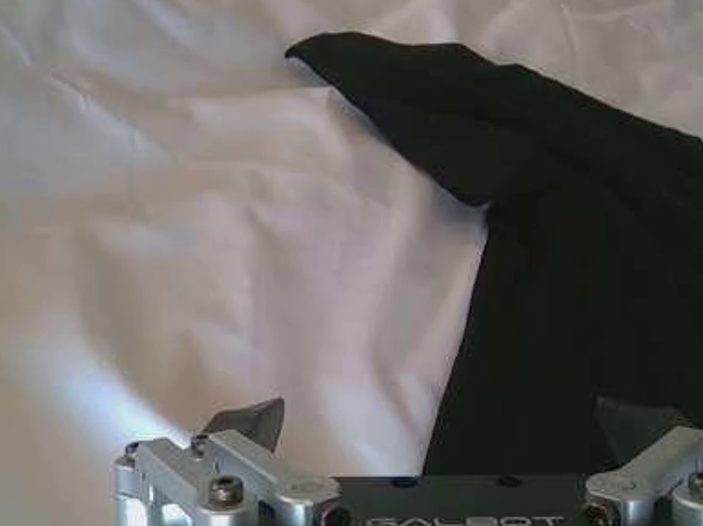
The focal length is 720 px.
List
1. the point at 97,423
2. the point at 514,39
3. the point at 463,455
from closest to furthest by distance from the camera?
the point at 97,423
the point at 463,455
the point at 514,39

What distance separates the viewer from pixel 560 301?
14.17 inches

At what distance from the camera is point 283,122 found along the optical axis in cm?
38.1

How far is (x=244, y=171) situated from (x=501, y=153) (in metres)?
0.151

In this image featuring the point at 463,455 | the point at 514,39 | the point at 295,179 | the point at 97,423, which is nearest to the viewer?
the point at 97,423

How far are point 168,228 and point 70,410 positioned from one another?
3.80 inches

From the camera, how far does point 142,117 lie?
13.69 inches

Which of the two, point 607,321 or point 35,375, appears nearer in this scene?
point 35,375

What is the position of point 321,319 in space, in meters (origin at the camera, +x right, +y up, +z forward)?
(-0.012, -0.023, 0.296)

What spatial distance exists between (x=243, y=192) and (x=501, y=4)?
434 mm

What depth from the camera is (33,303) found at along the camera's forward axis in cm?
25.0

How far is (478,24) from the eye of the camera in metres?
0.599

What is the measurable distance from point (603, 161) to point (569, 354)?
0.184 metres

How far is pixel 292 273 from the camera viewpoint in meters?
0.308

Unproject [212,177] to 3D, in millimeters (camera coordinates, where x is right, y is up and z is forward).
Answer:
(-64, 40, 337)

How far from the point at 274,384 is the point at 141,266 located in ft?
0.227

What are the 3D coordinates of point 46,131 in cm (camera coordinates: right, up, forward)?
(-12.6, 5.4, 30.4)

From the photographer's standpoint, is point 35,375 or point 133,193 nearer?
point 35,375

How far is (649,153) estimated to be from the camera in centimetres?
54.0

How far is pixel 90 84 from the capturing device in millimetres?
335

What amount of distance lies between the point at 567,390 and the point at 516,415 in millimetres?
37

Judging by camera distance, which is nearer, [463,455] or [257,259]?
[463,455]

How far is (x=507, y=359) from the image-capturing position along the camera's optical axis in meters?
0.315
